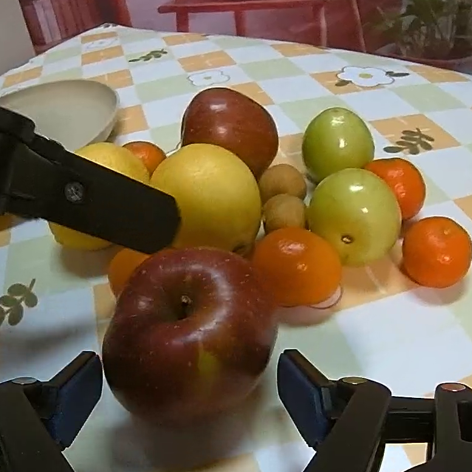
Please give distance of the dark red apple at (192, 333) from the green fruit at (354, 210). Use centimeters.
About 11.9 centimeters
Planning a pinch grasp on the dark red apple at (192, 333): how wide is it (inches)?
About 1.9 inches
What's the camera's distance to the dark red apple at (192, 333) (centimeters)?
About 12.0 centimeters
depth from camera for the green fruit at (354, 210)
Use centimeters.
About 20.2 centimeters
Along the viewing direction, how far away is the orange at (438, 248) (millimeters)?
About 194 millimeters
